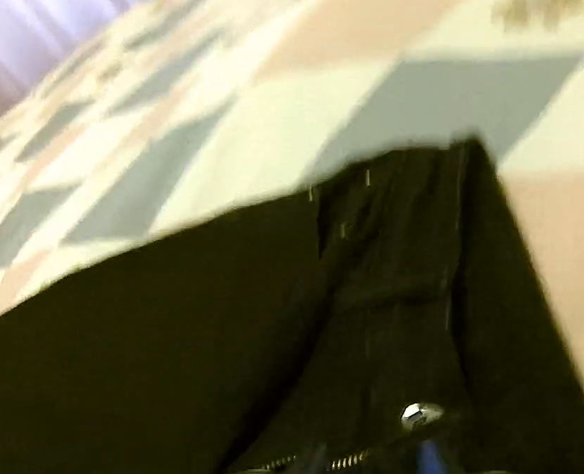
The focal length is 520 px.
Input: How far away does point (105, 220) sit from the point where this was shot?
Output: about 0.472 m
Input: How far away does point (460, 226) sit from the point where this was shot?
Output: about 0.240 m
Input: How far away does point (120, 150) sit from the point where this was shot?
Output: about 0.568 m
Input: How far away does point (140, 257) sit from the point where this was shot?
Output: about 0.377 m
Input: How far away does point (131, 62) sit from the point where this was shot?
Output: about 0.816 m
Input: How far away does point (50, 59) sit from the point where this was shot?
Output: about 1.688 m
